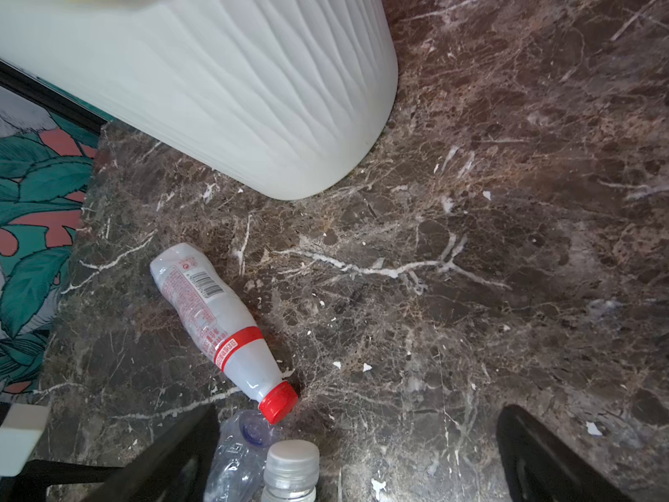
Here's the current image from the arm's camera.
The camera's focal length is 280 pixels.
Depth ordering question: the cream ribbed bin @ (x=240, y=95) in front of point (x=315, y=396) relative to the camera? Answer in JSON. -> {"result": true}
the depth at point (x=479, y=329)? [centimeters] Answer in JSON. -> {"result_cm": 19.7}
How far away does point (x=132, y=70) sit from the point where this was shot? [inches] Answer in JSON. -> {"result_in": 6.3}
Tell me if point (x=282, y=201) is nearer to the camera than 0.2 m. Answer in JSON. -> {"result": false}
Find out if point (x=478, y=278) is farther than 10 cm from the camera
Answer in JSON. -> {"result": true}
